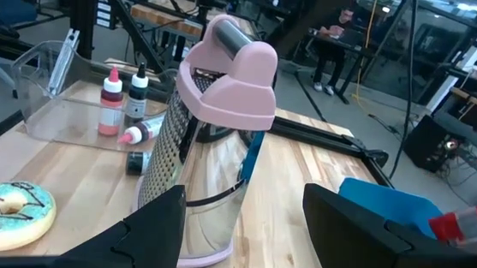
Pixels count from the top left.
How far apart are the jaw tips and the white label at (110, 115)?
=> 36.6 centimeters
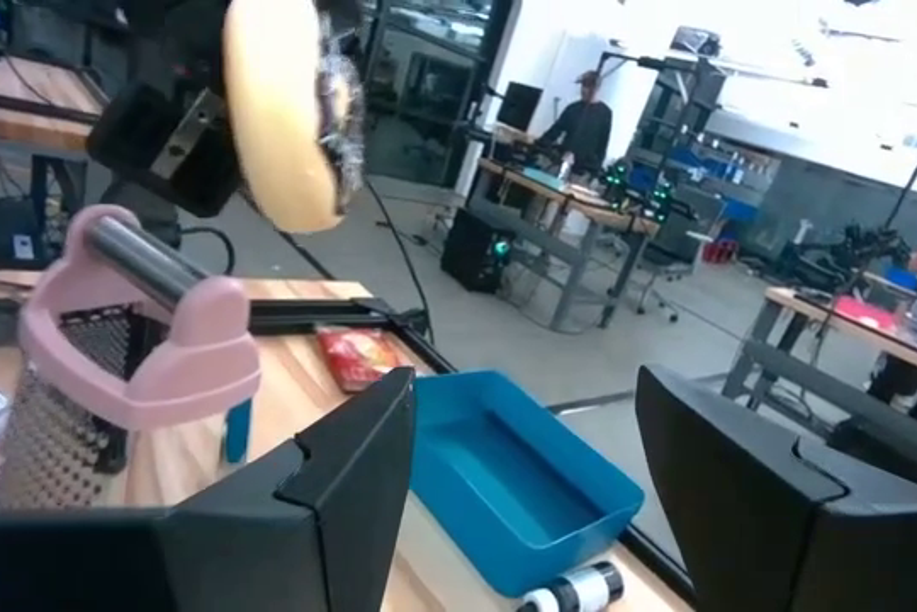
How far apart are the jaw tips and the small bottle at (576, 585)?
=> 42.2 centimeters
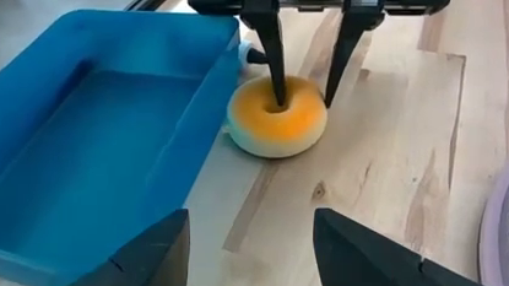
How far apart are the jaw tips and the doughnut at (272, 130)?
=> 19.6 centimeters
